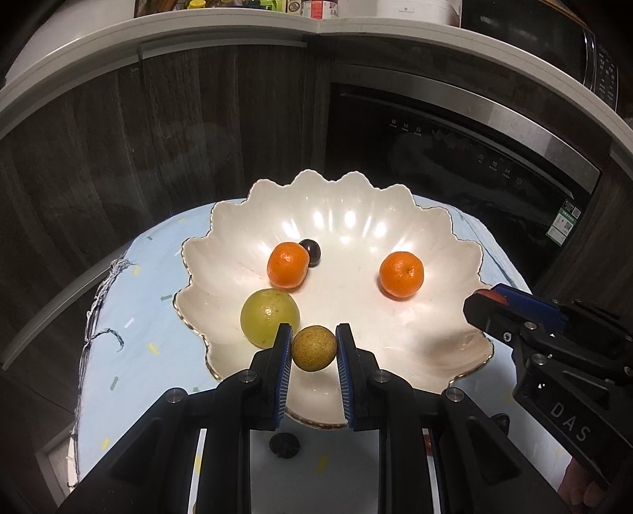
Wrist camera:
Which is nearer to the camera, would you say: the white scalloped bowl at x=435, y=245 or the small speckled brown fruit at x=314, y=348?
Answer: The small speckled brown fruit.
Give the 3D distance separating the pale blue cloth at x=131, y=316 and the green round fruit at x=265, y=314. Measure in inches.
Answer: Approx. 6.6 in.
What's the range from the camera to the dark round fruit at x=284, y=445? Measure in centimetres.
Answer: Approx. 14.0 cm.
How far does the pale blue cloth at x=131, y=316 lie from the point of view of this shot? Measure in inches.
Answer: Approx. 8.1 in.
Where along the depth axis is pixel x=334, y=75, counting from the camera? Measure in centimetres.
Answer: Approx. 41.9 cm.
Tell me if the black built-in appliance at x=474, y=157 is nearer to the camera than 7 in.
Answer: No.
